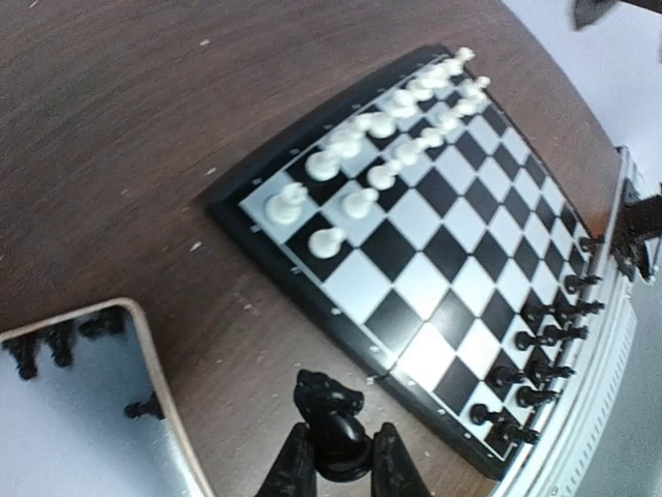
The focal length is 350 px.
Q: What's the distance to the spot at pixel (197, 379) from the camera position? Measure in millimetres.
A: 170
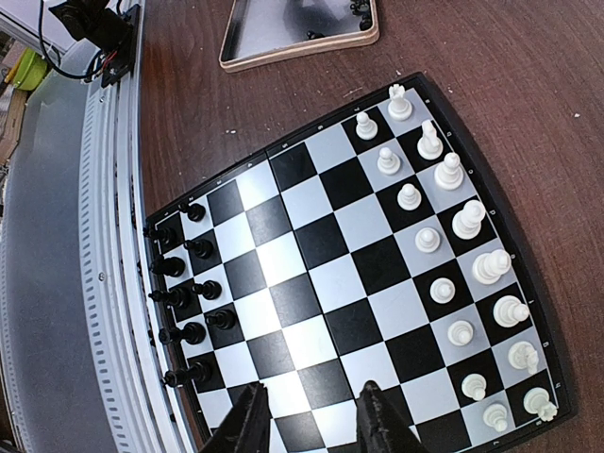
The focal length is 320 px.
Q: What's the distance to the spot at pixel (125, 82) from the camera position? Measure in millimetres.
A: 391
